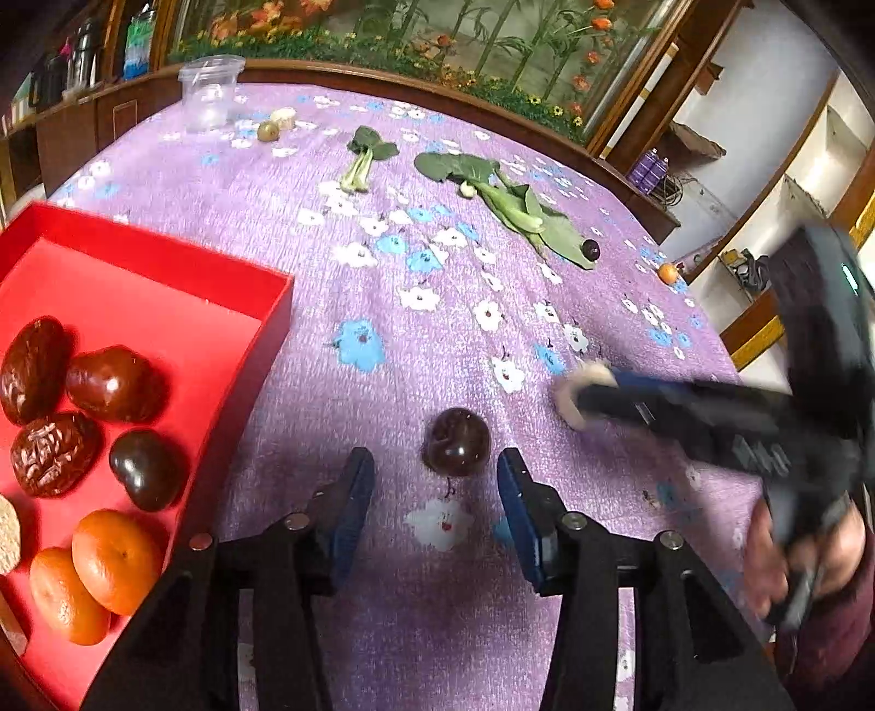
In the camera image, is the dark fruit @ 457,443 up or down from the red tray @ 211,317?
Down
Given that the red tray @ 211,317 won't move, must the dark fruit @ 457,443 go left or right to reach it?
Left
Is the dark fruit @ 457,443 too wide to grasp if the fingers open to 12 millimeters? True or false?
True
